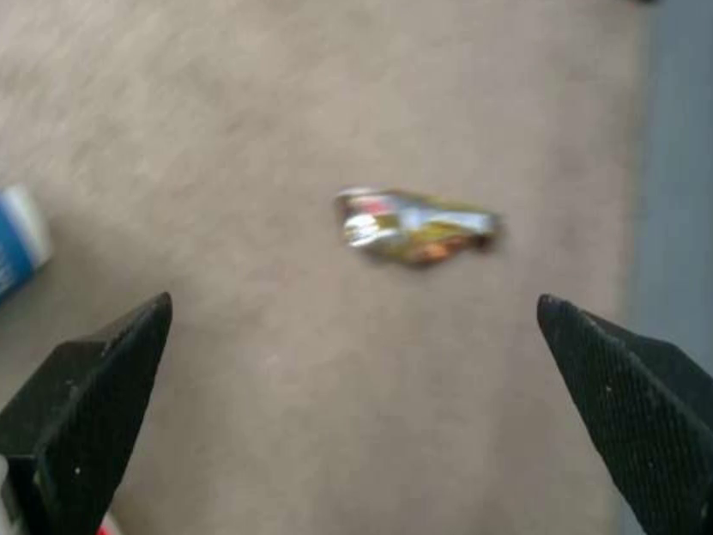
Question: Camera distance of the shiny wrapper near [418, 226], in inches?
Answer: About 20.6in.

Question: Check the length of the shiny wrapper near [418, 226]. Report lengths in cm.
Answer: About 19.1cm.

